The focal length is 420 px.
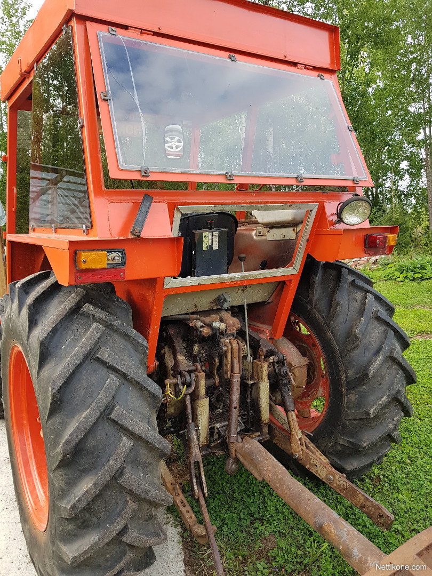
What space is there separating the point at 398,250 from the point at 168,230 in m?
11.1

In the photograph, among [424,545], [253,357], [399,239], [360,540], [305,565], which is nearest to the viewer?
[424,545]

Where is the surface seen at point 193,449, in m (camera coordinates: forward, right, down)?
(2.26, -0.12, 0.86)

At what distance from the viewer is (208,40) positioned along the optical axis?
206 centimetres

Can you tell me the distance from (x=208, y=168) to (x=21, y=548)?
2.35 m

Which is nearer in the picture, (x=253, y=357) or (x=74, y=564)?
(x=74, y=564)

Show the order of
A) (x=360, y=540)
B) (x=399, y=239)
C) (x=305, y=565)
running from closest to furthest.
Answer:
(x=360, y=540) → (x=305, y=565) → (x=399, y=239)

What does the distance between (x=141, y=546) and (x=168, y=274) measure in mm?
1090

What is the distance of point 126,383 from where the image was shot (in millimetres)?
1674

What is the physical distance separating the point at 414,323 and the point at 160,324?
489 centimetres

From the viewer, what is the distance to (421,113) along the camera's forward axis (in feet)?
43.0

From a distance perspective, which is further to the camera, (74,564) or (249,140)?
(249,140)

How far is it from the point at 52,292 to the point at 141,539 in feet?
3.59

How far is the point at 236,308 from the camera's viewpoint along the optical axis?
2.92 metres

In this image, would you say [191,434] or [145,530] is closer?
[145,530]

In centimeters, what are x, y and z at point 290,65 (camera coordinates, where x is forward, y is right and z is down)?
(241, 42, -127)

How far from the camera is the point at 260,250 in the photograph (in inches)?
106

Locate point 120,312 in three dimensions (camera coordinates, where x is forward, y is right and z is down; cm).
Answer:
(186, -42, 11)

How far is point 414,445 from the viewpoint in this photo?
10.9 ft

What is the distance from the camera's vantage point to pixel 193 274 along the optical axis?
221 cm

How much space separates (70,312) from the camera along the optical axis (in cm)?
174

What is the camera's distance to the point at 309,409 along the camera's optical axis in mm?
2967

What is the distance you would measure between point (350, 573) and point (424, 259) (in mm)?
9073
